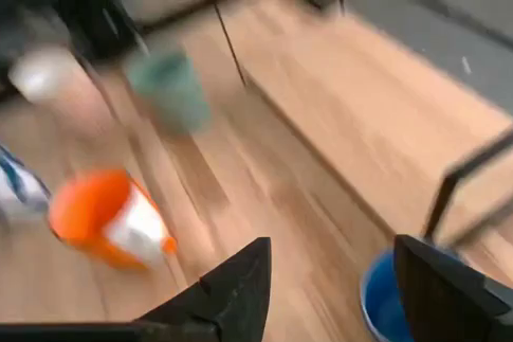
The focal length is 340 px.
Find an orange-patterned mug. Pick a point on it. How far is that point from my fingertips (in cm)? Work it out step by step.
Where the fingertips would meet: pixel (334, 250), depth ≈ 10.9 cm
Orange-patterned mug: pixel (110, 204), depth ≈ 37.5 cm
Forward = object depth - fingertip depth = 37.5 - 10.9 = 26.6 cm
Right of the fingertips ≈ -22.1 cm
Down from the fingertips ≈ -0.4 cm
Distance = √(forward² + right² + down²) = √(26.6² + (-22.1)² + (-0.4)²) = 34.6 cm
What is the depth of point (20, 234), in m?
0.453
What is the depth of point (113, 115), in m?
0.566
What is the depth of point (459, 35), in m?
1.947
